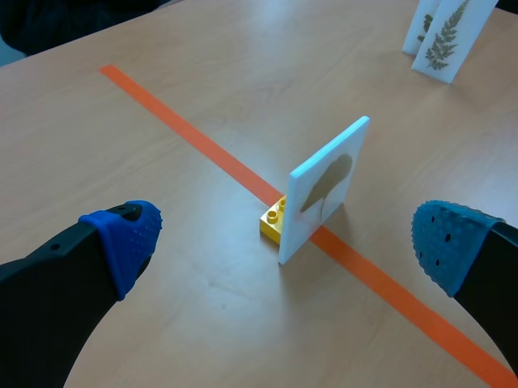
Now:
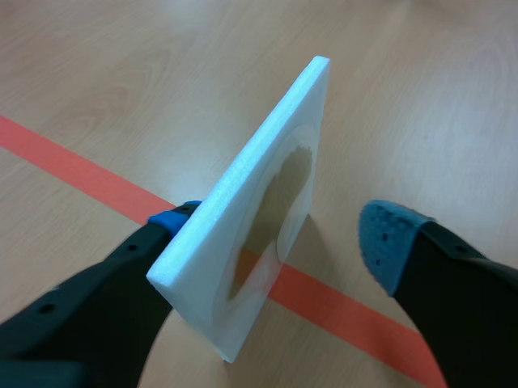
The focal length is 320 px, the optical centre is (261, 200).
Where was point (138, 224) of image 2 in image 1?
[242, 185]
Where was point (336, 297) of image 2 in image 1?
[350, 250]
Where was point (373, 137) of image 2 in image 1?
[395, 169]
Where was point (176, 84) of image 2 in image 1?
[276, 110]
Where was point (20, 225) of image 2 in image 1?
[173, 171]
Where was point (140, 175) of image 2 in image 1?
[246, 158]
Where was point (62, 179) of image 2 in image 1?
[199, 150]
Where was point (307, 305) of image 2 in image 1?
[332, 249]
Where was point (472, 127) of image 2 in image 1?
[463, 177]
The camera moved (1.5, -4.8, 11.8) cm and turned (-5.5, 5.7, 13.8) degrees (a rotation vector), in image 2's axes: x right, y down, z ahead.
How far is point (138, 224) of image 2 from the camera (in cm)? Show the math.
Match in image 1: (242, 185)
Lens distortion: small
Without the rotation = (242, 185) rotated by (5.5, -5.7, -13.8) degrees = (203, 163)
Parallax in x = 203 − 138 = 65 px
Pixels from centre = 203 − 261 = -58 px
Depth = (focal length × move right − pixels from centre × move ahead) / parallax = (320 × 1.5 − (-58) × 11.8) / 65 = (480 − (-684.4)) / 65 = 1164.4 / 65 = 17.9 cm
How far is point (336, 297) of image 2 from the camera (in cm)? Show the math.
Match in image 1: (350, 250)
Lens distortion: small
Without the rotation = (350, 250) rotated by (5.5, -5.7, -13.8) degrees = (322, 200)
Parallax in y = 200 − 297 = -97 px
Pixels from centre = 200 − 200 = 0 px
Depth = (focal length × move down − pixels from centre × move ahead) / parallax = (320 × (-4.8) − 0 × 11.8) / (-97) = (-1536 − 0) / (-97) = -1536 / (-97) = 15.8 cm
